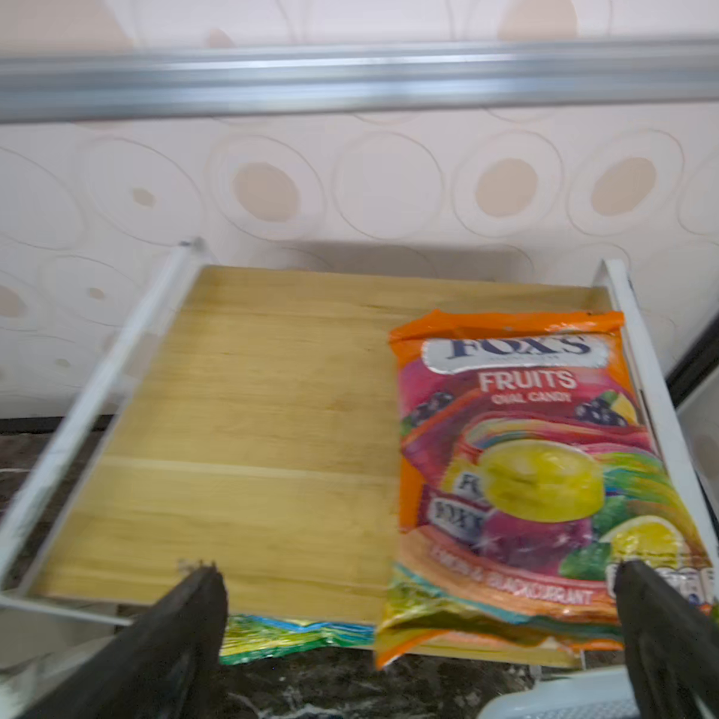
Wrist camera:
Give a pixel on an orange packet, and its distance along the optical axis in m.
523,462, 0.169 metres
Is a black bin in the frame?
no
